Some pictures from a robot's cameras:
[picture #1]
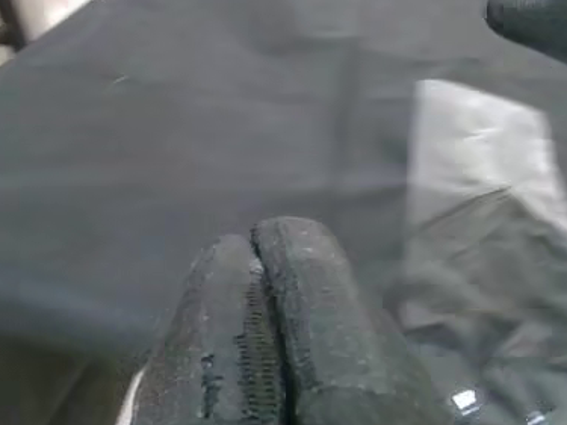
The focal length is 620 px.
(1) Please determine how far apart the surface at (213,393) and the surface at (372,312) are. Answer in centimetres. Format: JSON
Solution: {"answer_cm": 2.2}
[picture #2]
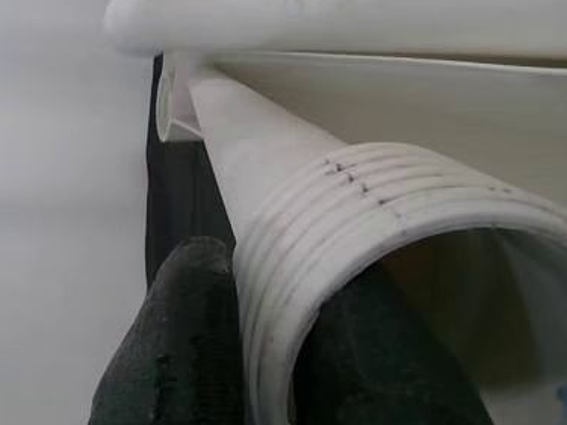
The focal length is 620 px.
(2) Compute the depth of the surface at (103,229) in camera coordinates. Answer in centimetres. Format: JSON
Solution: {"answer_cm": 69.0}
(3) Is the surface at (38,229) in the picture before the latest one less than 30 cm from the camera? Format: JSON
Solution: {"answer": true}
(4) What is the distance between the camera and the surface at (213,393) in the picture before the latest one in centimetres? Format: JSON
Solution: {"answer_cm": 6.1}
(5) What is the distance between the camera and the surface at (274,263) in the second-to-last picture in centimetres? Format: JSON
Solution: {"answer_cm": 7.8}
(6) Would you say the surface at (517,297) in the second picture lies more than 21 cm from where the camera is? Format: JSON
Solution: {"answer": false}
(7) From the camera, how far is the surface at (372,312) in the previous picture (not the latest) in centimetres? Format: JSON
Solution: {"answer_cm": 7.3}
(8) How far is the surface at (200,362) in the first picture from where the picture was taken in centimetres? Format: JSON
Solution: {"answer_cm": 6.4}
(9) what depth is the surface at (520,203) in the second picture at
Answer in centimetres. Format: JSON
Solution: {"answer_cm": 6.6}
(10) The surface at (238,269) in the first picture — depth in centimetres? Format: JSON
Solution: {"answer_cm": 7.7}
